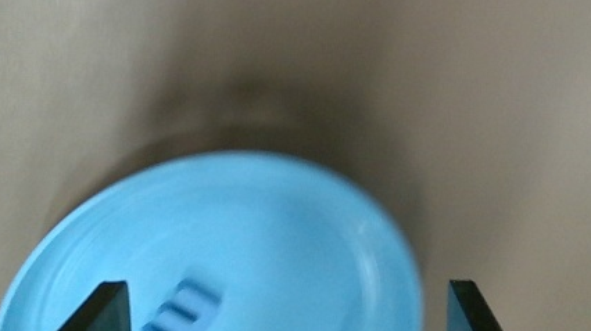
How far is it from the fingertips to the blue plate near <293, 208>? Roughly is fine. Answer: about 97 millimetres
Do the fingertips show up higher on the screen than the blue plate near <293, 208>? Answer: no
